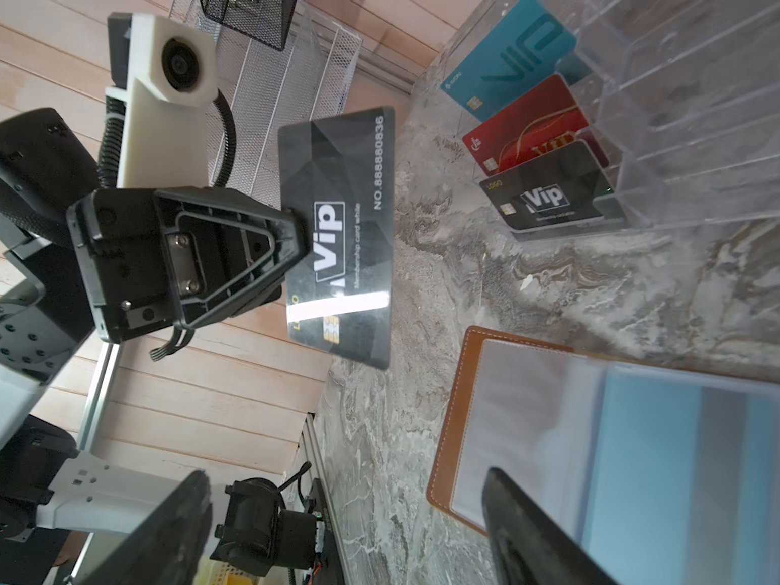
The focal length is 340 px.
Operator: Which direction, left or right as seen by the camera, moves the pale blue card at pixel 667,470 horizontally farther from the black VIP credit card at pixel 338,235?
Robot: Right
Operator: Sliding the black VIP credit card at pixel 338,235 toward the pale blue card at pixel 667,470? Push it left or right, as the camera sees it?
Robot: Right
Operator: A curtain is lowered over the photo from its top edge. Which of the pale blue card at pixel 667,470 or the black VIP credit card at pixel 338,235 gets covered first?
Robot: The black VIP credit card
